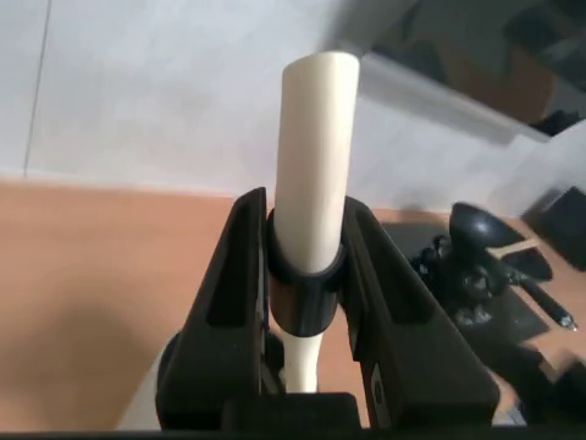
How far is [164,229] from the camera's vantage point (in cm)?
70.5

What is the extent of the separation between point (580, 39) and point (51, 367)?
91.7 cm

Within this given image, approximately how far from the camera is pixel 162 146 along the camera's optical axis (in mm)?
757

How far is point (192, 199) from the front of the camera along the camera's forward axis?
0.825 m

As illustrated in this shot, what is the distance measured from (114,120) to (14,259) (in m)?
0.282

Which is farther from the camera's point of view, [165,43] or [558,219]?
[558,219]

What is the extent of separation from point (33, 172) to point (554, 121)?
1.176 m

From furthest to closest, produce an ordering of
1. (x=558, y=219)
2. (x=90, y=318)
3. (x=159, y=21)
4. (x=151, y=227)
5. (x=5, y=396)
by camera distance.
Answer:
(x=558, y=219), (x=151, y=227), (x=159, y=21), (x=90, y=318), (x=5, y=396)

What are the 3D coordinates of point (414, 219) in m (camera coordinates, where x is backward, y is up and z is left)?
(-1.251, 0.001, -0.375)

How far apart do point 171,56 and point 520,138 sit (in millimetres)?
1091

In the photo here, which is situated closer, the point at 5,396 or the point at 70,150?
the point at 5,396

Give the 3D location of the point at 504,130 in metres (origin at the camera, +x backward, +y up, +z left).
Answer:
(-1.180, 0.260, -0.613)

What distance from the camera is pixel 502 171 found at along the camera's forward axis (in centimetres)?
137.6

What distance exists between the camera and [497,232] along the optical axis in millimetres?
1063

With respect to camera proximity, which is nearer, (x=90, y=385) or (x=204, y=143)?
(x=90, y=385)

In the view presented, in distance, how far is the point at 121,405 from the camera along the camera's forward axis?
1.439ft

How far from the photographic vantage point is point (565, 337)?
1.158m

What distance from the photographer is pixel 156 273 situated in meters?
0.616

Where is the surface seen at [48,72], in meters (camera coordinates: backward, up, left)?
(-0.563, 0.216, 0.359)

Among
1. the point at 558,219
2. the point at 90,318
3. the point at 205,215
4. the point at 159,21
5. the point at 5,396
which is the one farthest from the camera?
the point at 558,219

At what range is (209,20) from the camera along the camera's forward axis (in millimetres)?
627

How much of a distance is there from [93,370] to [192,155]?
47.3 centimetres

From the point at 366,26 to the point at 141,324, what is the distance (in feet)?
2.111
